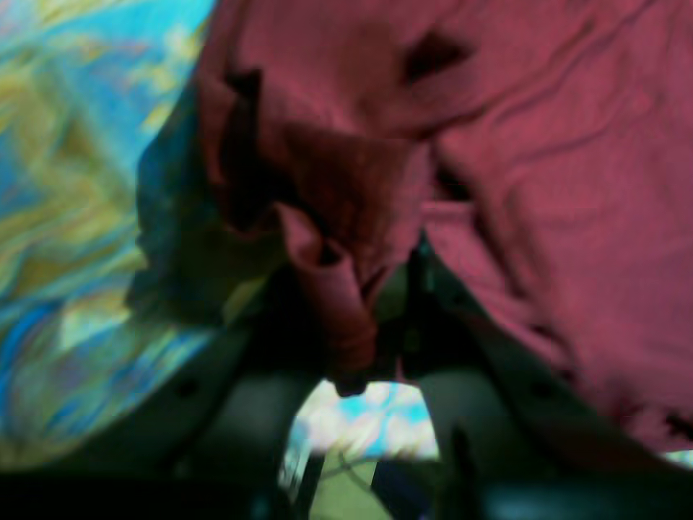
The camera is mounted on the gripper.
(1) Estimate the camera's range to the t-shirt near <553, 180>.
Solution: about 23.5 cm
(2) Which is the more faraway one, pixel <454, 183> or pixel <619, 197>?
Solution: pixel <619, 197>
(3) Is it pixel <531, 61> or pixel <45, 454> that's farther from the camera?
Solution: pixel <531, 61>
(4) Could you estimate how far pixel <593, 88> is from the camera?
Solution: about 25.5 cm
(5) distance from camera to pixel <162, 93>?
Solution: about 16.7 cm
